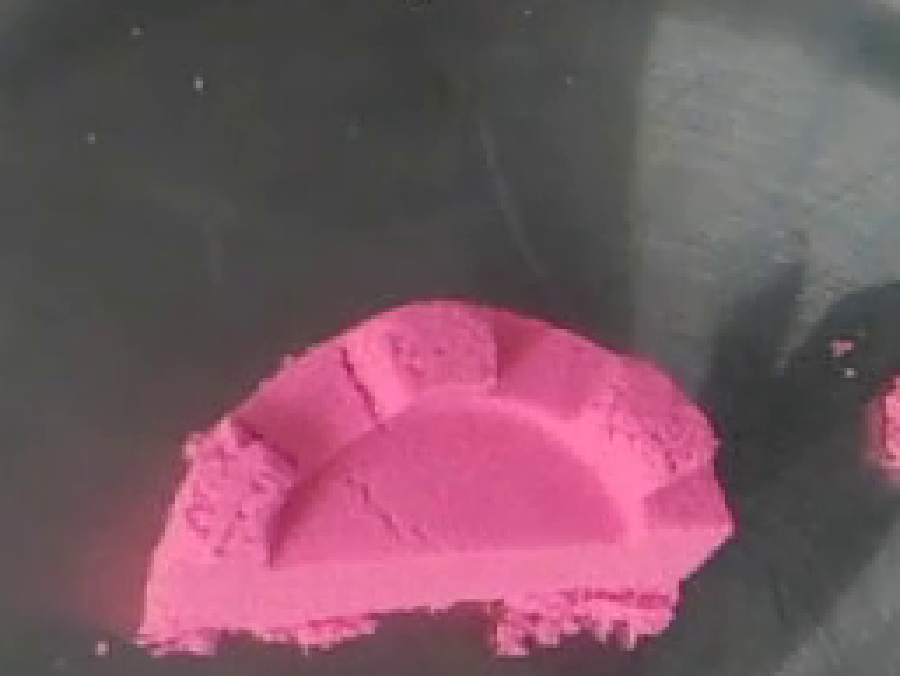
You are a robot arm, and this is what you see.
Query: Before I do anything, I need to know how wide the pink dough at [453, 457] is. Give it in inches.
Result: Probably around 1.5 in.
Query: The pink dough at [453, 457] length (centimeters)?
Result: close to 6.1 cm
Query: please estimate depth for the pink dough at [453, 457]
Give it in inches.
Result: It's 7.6 in away.
